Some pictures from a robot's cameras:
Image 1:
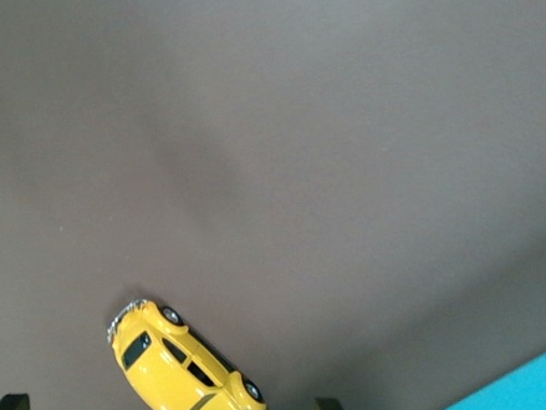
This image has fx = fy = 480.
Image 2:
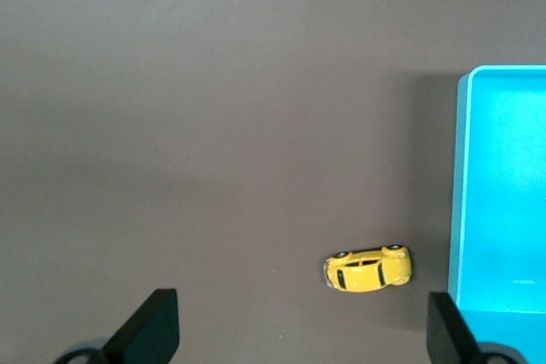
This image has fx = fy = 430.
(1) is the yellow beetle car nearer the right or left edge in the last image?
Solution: Right
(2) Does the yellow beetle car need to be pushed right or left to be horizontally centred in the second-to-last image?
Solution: Right
